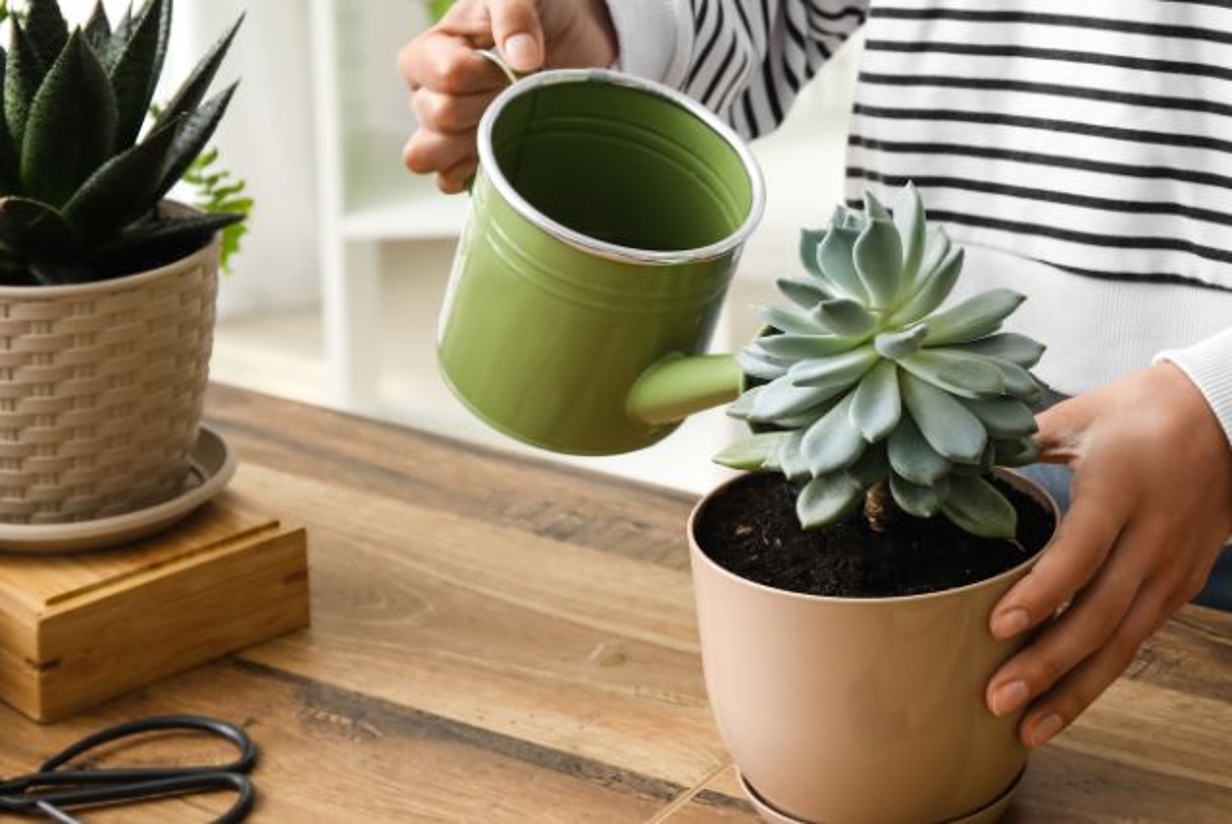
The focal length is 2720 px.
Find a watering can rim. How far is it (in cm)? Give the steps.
Location: (609, 247)
Endpoints: (482, 120), (759, 220)
Size in pixels = √((759 - 482)² + (220 - 120)²) = 294 px
True size ≈ 11.3 cm
Distance from the camera = focal length × true size / size in pixels = 2720 × 11.3 / 294 = 104.5 cm
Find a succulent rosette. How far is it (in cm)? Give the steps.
Location: (890, 378)
Endpoints: (836, 208), (971, 532)
Size in pixels = √((971 - 836)² + (532 - 208)²) = 351 px
True size ≈ 12.3 cm
Distance from the camera = focal length × true size / size in pixels = 2720 × 12.3 / 351 = 95.3 cm
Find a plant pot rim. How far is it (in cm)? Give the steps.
Location: (919, 597)
Endpoints: (703, 563), (1050, 540)
Size in pixels = √((1050 - 703)² + (563 - 540)²) = 348 px
True size ≈ 13.4 cm
Distance from the camera = focal length × true size / size in pixels = 2720 × 13.4 / 348 = 104.7 cm
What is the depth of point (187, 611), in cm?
118.9
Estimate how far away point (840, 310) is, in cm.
94.1
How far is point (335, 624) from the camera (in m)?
1.235
